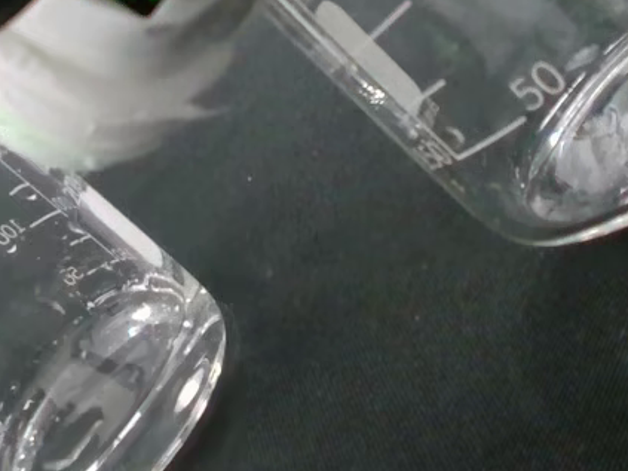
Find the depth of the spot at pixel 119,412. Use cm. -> 17.2
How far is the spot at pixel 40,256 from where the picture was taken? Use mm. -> 170
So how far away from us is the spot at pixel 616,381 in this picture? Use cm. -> 12.0
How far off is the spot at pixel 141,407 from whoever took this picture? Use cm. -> 17.4
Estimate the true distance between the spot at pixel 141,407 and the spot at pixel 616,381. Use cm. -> 9.2
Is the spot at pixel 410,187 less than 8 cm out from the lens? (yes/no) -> no
